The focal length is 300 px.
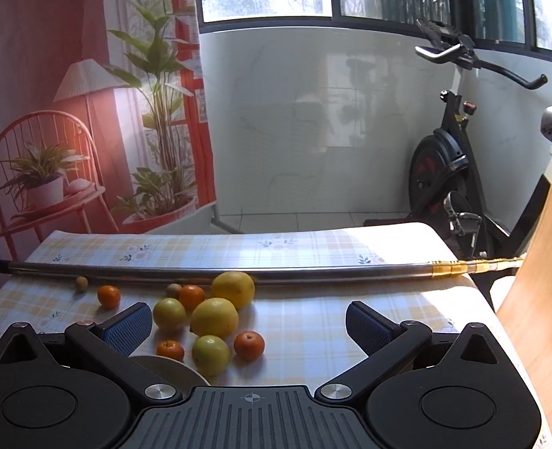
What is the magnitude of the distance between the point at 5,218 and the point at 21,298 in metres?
0.546

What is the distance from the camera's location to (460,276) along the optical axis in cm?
45.4

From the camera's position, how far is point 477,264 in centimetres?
44.2

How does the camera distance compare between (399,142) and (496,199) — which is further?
(399,142)

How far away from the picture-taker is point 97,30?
72.0cm

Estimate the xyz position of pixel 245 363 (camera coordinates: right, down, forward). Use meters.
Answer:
(-0.035, 0.172, 0.341)

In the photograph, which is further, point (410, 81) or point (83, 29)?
point (410, 81)

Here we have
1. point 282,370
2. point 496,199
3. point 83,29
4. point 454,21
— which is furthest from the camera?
point 454,21

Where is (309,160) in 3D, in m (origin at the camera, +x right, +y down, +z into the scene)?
(0.172, -0.325, 1.507)

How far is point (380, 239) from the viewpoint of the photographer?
1.872 ft

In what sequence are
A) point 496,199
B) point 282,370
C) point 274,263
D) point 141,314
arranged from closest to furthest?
point 141,314 → point 282,370 → point 274,263 → point 496,199

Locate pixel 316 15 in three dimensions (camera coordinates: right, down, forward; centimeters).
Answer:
(22.8, -106.2, 124.2)

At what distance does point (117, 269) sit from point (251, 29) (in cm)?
121.2

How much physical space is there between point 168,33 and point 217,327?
3.547ft

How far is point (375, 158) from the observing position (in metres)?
1.495

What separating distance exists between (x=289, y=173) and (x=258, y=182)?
0.164m

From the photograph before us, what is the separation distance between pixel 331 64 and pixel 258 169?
0.648m

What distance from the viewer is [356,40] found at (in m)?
1.186

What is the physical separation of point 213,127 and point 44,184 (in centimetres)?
83.9

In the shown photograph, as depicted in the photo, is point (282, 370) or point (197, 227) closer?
point (282, 370)

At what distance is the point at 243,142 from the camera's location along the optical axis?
4.724 ft

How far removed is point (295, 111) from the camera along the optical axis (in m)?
1.375

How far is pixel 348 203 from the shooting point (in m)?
1.635
